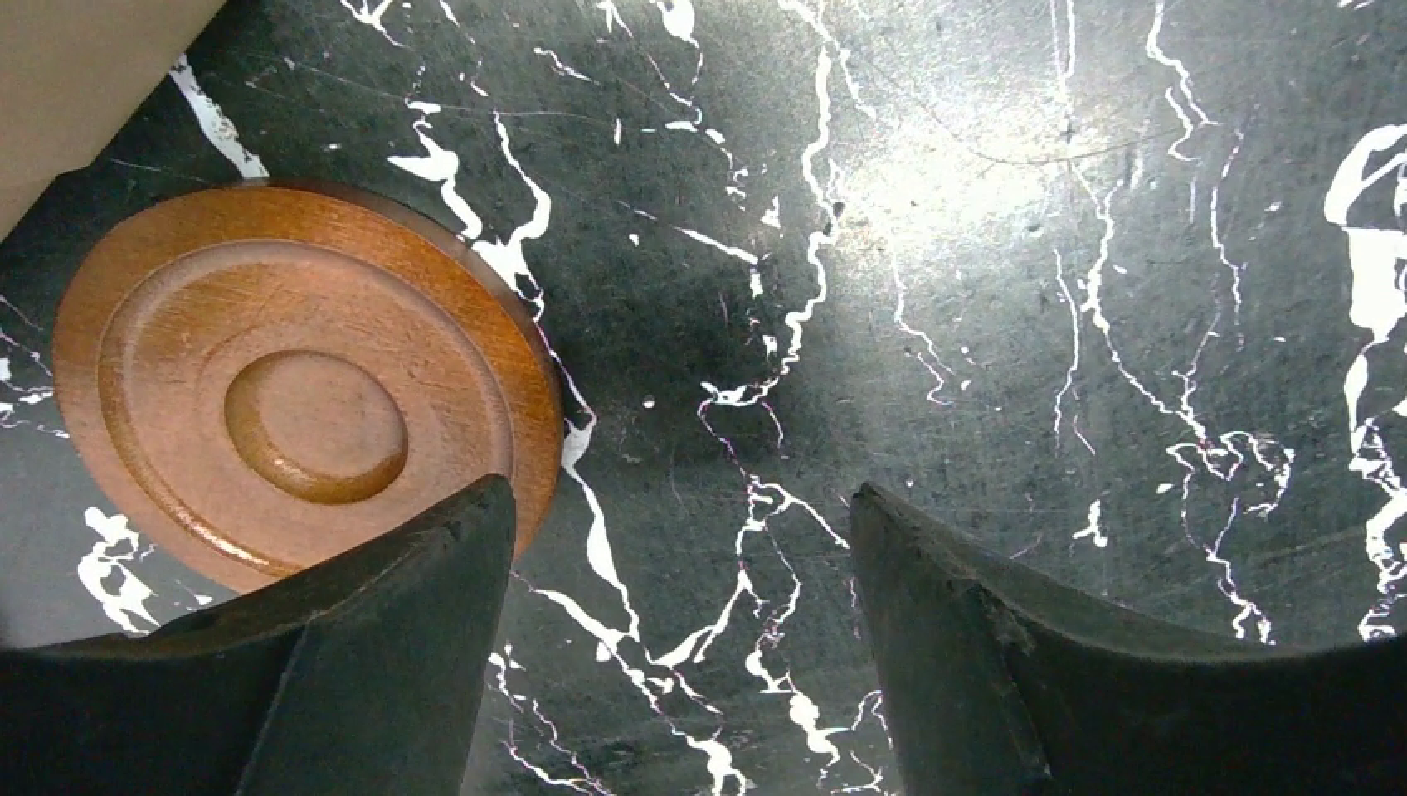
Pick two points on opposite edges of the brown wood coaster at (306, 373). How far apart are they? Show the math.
True size ≈ 10.8 cm
Opposite edges: (62, 412), (544, 347)
Apparent size = √((544 − 62)² + (412 − 347)²) = 486 px
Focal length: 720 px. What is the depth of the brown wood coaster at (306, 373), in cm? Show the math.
Depth = focal length × true size ÷ apparent size = 720 × 10.8 ÷ 486 = 16.0 cm
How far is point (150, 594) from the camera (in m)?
0.196
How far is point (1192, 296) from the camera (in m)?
0.162
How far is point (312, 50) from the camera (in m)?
0.135
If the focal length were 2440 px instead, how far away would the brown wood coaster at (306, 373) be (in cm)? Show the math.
Depth = focal length × true size ÷ apparent size = 2440 × 10.8 ÷ 486 = 54.2 cm
